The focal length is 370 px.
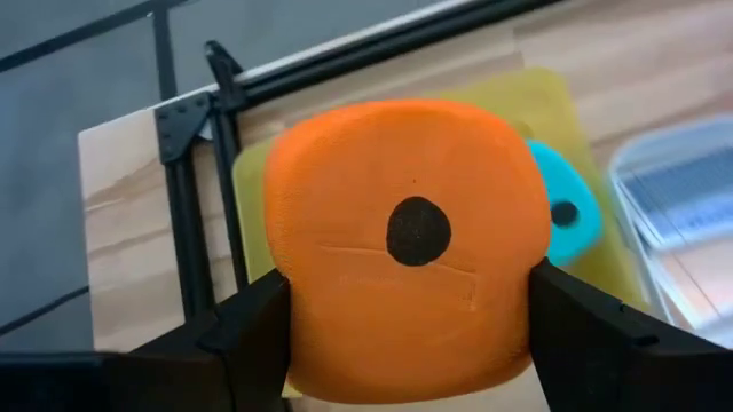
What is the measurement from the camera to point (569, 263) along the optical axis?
0.807ft

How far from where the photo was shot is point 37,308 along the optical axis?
4.266ft

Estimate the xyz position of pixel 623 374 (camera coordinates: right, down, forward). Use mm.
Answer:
(42, 27, 60)

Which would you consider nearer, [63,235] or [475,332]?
[475,332]

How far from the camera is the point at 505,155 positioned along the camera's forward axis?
91 millimetres

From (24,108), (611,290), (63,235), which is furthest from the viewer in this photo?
(24,108)

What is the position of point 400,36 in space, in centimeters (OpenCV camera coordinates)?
(2.8, -16.2, 34.6)

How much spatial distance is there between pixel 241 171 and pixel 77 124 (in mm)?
1579

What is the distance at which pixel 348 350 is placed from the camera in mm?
87

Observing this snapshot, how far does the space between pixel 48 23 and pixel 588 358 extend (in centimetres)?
224.4

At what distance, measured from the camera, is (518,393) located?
0.934 ft

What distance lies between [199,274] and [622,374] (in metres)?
0.347

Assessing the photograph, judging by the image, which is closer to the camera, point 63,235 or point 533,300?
point 533,300

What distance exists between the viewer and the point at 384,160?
3.51 inches

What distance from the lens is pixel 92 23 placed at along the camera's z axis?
153.0 cm

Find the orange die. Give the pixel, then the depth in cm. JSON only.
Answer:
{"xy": [407, 245], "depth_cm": 8.8}

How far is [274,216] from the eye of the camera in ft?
0.289

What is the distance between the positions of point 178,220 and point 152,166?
3.02 inches
